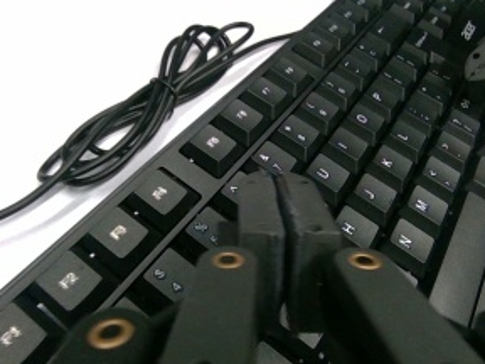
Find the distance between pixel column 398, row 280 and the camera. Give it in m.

0.062 m

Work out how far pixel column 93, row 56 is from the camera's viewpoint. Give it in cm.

18.7 cm

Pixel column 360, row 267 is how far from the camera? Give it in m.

0.065 m

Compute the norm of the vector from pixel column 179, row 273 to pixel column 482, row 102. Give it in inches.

6.7 in

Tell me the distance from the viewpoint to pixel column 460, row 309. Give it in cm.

12.0 cm

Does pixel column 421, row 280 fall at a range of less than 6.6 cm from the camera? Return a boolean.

false

